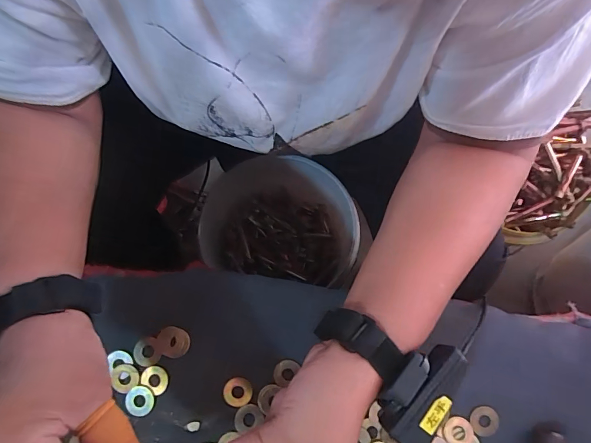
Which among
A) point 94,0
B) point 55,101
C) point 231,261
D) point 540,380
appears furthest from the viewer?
point 231,261

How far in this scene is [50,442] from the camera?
179mm

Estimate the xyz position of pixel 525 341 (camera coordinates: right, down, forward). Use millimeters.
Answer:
(212, 110, 338)

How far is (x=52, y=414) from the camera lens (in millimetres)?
187

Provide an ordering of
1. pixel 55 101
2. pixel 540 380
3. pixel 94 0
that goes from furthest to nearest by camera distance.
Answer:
pixel 540 380 → pixel 55 101 → pixel 94 0

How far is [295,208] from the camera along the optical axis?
736 mm

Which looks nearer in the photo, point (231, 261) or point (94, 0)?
point (94, 0)

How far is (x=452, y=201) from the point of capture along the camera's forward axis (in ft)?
0.929

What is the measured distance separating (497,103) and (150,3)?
25.3 centimetres

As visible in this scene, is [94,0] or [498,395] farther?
[498,395]

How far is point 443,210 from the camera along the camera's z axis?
28.2cm

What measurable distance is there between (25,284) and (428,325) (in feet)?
0.871

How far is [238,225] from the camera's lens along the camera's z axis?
69.9cm

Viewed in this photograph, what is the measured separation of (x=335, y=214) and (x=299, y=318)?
0.395m

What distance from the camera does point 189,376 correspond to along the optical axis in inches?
12.66

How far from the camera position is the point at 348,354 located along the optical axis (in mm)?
239

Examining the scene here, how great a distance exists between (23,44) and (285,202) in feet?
1.681

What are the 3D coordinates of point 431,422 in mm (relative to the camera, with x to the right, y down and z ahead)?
(85, 126, 232)

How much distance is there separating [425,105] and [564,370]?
264 mm

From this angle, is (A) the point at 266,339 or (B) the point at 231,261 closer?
(A) the point at 266,339

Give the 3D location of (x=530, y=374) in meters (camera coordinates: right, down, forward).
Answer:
(0.209, 0.137, 0.328)

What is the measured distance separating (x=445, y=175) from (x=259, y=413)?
0.251 meters

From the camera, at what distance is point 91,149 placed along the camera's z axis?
13.28 inches
